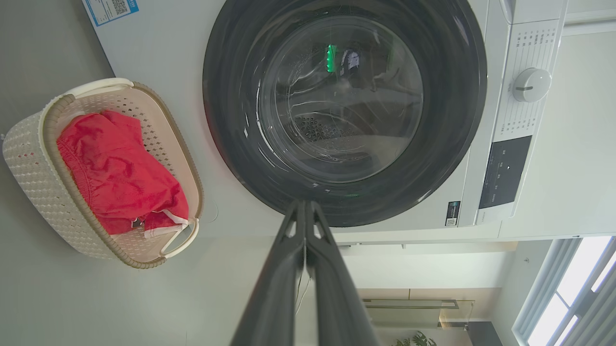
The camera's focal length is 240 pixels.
the surface at <194, 128> observed depth: 47.2 cm
range to the surface at <264, 54>: 39.6 cm
farther object (the surface at <201, 301> | the surface at <433, 81>): The surface at <201, 301>
farther one between the surface at <158, 256> and the surface at <384, 207>: The surface at <384, 207>
the surface at <99, 191> depth estimate: 36.3 cm
